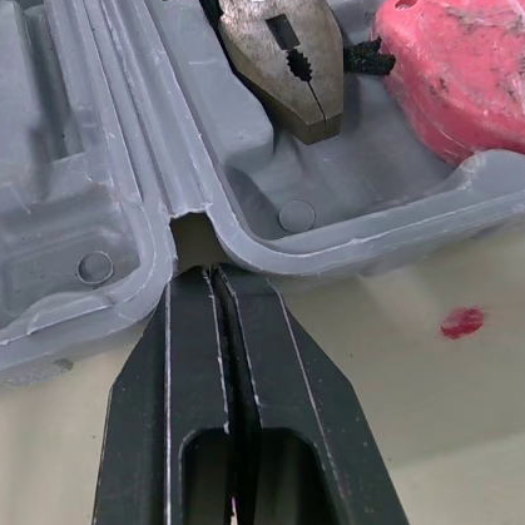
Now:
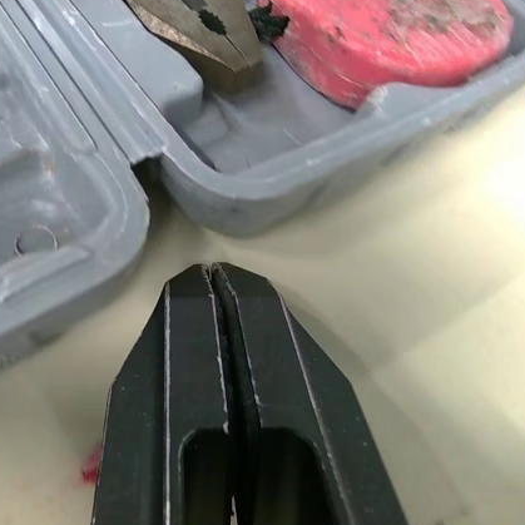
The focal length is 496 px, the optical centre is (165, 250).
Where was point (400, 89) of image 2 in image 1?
[503, 160]
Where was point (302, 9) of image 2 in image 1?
[408, 52]
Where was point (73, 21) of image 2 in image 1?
[158, 62]
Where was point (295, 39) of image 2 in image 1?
[399, 82]
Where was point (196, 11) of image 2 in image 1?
[285, 51]
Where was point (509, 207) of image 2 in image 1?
out of view
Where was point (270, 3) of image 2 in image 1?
[379, 38]
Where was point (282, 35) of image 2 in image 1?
[388, 75]
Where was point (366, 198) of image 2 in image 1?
[442, 271]
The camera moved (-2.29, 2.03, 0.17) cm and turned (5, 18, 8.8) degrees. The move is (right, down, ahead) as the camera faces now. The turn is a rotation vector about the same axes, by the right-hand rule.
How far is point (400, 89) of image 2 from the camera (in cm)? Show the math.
Same point in image 1: (503, 160)
Lens distortion: small
Corrected for the turn = (503, 160) rotated by (-5, -18, -8.8) degrees = (296, 181)
Shift in x = 296 - 400 = -104 px
Pixels from centre = 296 - 165 = 131 px
Depth = (focal length * move right - pixels from centre * move ahead) / shift = (496 * (-2.29) - 131 * 0.17) / (-104) = (-1135.84 - 22.27) / (-104) = -1158.11 / (-104) = 11.1 cm
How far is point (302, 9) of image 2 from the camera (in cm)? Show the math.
Same point in image 1: (408, 52)
Lens distortion: small
Corrected for the turn = (408, 52) rotated by (-5, -18, -8.8) degrees = (206, 95)
Shift in x = 206 - 302 = -96 px
Pixels from centre = 206 - 165 = 41 px
Depth = (focal length * move right - pixels from centre * move ahead) / shift = (496 * (-2.29) - 41 * 0.17) / (-96) = (-1135.84 - 6.97) / (-96) = -1142.81 / (-96) = 11.9 cm
